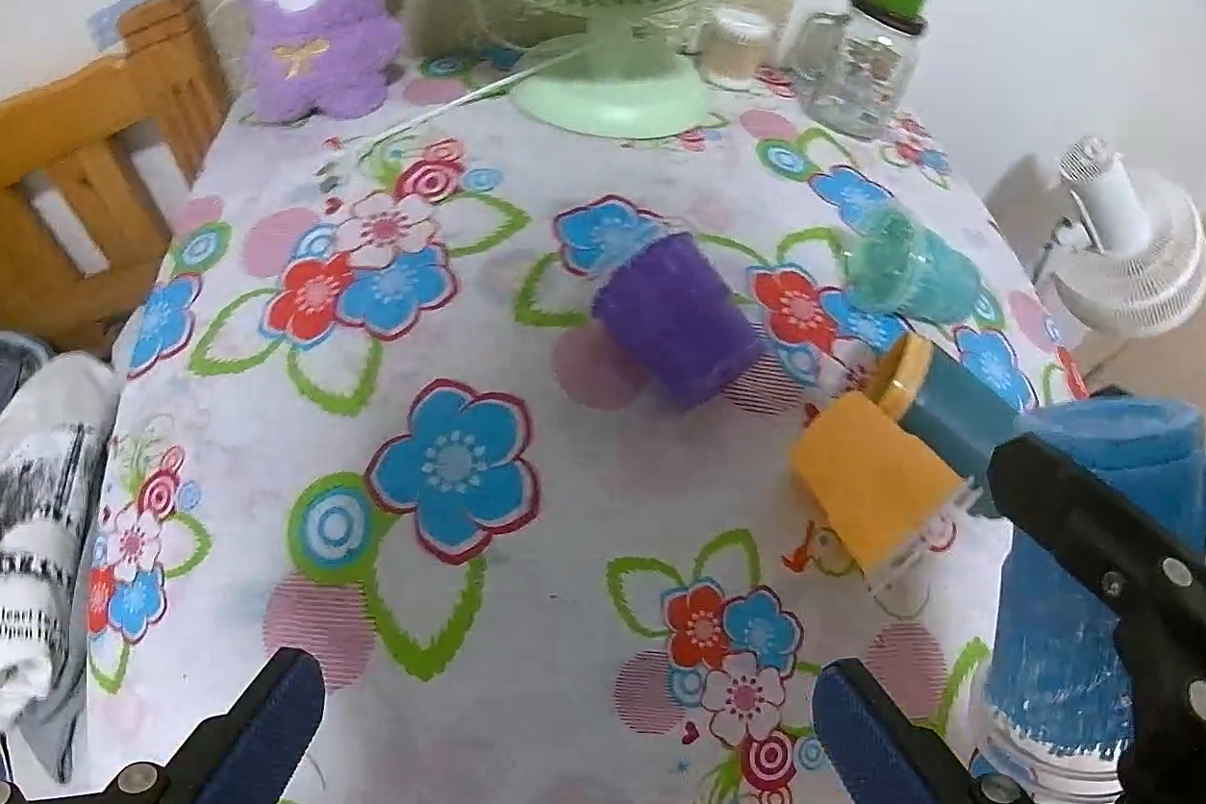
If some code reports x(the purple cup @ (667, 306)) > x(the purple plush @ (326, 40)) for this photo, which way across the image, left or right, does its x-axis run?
right
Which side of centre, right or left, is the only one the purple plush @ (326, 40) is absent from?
right
